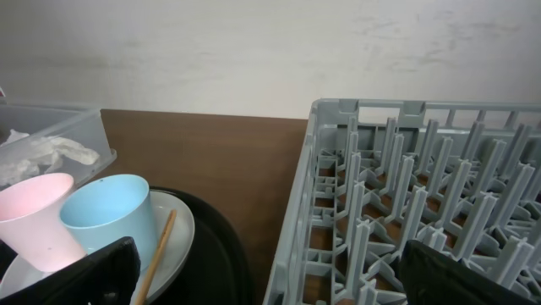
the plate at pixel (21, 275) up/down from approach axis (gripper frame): down: 15.5 cm
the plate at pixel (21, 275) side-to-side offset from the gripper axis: left: 24.7 cm
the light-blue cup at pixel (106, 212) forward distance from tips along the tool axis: 15.5 cm
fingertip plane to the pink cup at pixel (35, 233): 12.2 cm
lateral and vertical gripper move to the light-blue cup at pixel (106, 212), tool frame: left: 16.7 cm / down: 10.1 cm
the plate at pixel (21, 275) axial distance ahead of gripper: 12.3 cm
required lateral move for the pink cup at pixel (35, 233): left
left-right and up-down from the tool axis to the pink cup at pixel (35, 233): left: 21.4 cm / down: 10.0 cm
